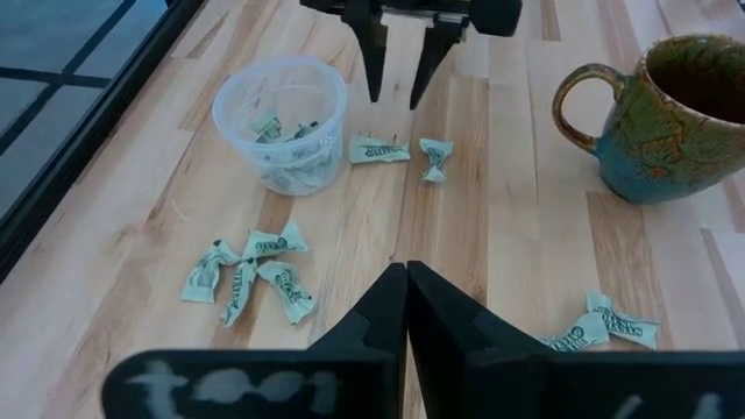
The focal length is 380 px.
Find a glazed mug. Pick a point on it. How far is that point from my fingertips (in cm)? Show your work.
Where the fingertips would meet: pixel (410, 279), depth ~ 11.0 cm
Glazed mug: pixel (668, 147), depth ~ 26.1 cm
Ahead = object depth - fingertip depth = 26.1 - 11.0 = 15.1 cm
Right of the fingertips ~ 19.5 cm
Down from the fingertips ~ -6.6 cm
Straight-line distance = sqrt(ahead**2 + right**2 + down**2) = sqrt(15.1**2 + 19.5**2 + (-6.6)**2) = 25.5 cm
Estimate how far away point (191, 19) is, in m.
0.51
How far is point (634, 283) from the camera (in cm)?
29.4
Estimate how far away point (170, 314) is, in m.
0.29
